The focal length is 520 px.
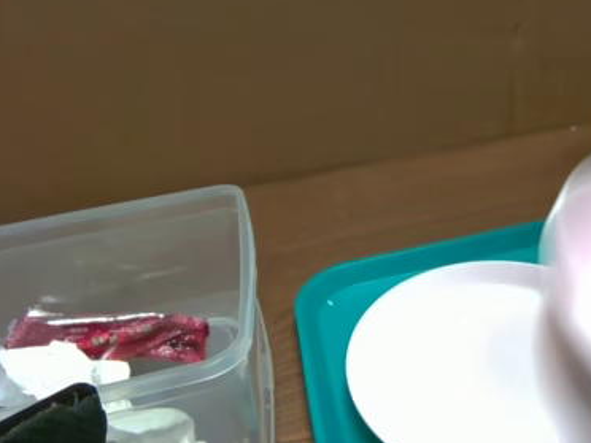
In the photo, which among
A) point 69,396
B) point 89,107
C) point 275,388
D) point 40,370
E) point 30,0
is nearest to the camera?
point 69,396

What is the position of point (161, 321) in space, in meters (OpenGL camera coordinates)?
(-0.085, -0.065, -0.344)

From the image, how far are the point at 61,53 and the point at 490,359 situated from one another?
48.9cm

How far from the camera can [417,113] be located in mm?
596

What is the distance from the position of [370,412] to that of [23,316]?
0.26 meters

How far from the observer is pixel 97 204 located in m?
0.62

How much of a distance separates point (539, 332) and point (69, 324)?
0.986 ft

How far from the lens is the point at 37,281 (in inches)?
14.65

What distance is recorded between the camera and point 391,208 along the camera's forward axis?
1.672 feet

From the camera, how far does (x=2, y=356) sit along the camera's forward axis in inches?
12.05

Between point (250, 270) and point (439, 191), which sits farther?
point (439, 191)

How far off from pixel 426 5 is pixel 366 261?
30.8 centimetres

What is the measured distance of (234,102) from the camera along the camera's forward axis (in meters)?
0.57

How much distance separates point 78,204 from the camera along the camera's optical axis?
61.8 centimetres

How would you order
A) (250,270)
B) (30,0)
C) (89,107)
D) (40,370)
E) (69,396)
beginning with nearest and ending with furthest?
(69,396) → (250,270) → (40,370) → (30,0) → (89,107)

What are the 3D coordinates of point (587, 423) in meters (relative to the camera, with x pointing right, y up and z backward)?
(0.155, -0.108, -0.256)

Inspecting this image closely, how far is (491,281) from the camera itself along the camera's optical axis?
356 millimetres

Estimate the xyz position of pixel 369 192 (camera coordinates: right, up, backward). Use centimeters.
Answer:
(8.0, 3.0, -55.0)

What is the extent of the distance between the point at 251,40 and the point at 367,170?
0.623ft

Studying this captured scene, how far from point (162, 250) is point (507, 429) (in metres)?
0.25

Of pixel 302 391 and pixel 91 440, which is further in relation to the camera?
pixel 302 391

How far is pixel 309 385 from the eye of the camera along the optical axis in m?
0.31

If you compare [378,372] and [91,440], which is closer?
[91,440]
